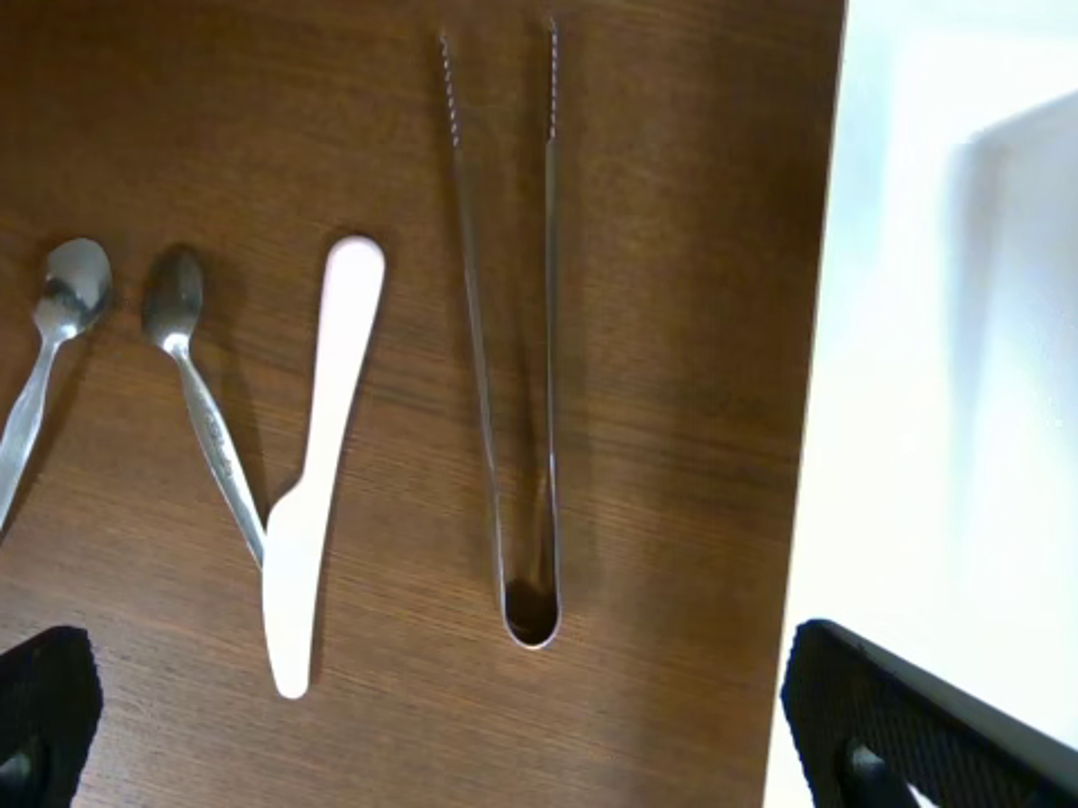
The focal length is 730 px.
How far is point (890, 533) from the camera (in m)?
0.261
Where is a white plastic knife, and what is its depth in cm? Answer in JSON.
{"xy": [297, 524], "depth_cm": 27.7}
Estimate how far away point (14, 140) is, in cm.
29.3
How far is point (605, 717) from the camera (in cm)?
26.8
